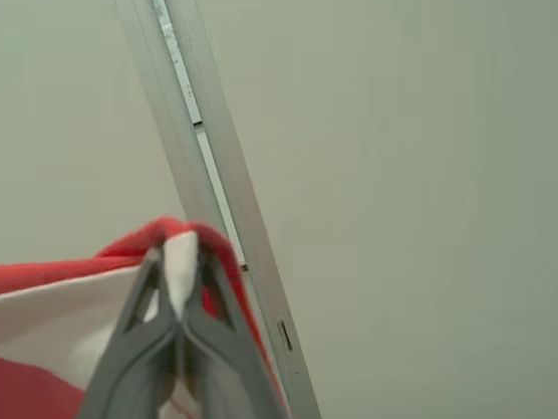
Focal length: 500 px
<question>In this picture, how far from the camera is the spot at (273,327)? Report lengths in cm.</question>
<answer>56.8 centimeters</answer>
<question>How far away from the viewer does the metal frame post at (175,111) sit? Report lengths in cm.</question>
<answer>53.8 centimeters</answer>
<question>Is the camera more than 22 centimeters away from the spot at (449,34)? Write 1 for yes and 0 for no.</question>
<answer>1</answer>
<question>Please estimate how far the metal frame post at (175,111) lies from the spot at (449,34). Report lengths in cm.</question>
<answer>27.6 centimeters</answer>
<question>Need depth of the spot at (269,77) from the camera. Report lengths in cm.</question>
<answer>53.0 centimeters</answer>
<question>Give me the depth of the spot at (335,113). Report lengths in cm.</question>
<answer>53.1 centimeters</answer>
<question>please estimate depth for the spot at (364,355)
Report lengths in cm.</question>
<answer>56.5 centimeters</answer>
